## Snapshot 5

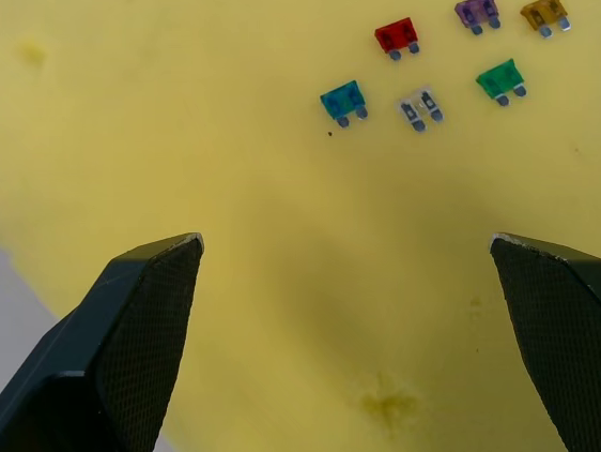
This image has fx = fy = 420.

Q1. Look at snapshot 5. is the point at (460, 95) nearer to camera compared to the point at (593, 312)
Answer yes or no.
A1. No

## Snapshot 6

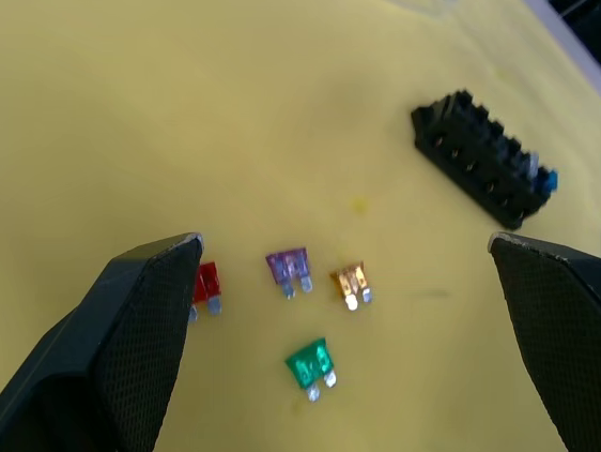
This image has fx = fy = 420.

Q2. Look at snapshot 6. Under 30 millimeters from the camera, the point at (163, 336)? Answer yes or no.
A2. No

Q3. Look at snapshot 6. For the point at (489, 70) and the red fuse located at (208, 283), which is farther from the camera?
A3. point at (489, 70)

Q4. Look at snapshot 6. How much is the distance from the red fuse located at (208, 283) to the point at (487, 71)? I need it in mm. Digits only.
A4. 342

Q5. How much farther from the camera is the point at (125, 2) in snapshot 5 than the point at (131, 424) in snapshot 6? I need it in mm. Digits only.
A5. 177

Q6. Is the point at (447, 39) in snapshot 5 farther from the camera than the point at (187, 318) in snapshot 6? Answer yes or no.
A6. Yes

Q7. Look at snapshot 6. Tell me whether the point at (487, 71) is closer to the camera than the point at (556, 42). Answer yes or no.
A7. Yes

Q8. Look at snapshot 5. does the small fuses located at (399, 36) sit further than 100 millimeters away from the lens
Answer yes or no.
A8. Yes

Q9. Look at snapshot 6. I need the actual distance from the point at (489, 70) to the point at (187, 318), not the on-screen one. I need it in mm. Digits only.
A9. 384

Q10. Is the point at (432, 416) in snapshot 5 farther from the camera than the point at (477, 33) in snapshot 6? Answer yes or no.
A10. No

